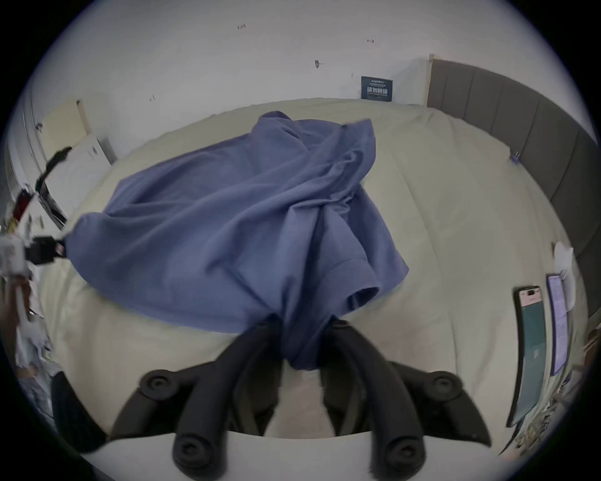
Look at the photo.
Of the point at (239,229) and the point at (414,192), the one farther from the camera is the point at (414,192).
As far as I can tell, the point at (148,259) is 148 mm from the camera.
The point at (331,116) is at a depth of 375 mm.
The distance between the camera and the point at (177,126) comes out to 772 mm.
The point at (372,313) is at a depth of 116 mm.
